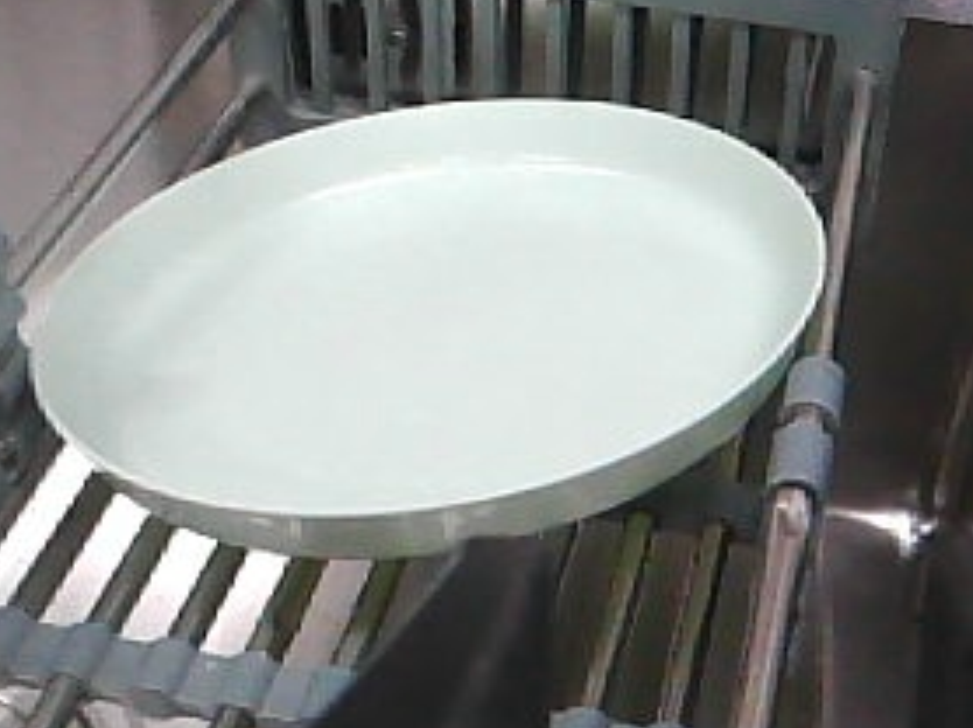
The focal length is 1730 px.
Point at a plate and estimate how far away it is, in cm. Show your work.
Location: (418, 330)
Edges: (41, 400), (825, 254)
Apparent span = sqrt((825 - 41)^2 + (400 - 254)^2) = 797 px
Actual span ≈ 17.7 cm
Depth = focal length * actual span / apparent span = 1730 * 17.7 / 797 = 38.4 cm
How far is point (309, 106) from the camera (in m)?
0.52
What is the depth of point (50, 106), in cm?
54.6
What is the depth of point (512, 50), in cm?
49.6
